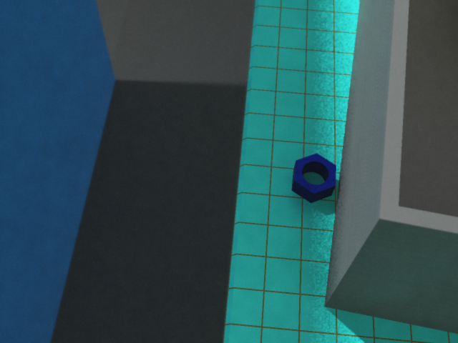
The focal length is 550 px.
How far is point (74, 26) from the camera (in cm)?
95.4
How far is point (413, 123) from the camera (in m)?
0.233
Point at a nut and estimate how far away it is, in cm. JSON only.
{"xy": [318, 168], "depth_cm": 21.9}
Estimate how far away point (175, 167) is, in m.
1.167
